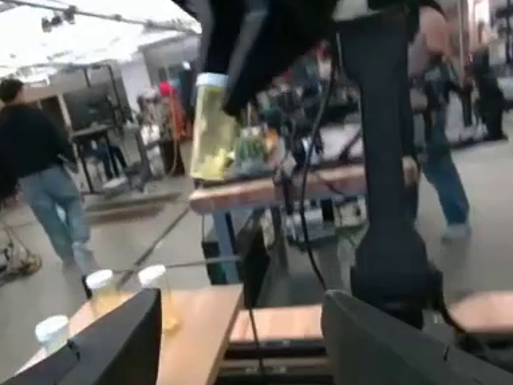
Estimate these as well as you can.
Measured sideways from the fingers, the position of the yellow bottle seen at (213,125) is 0.9 cm to the left.
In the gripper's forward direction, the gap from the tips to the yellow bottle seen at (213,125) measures 10.5 cm.
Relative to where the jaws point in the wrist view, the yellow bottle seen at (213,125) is 3.5 cm up.
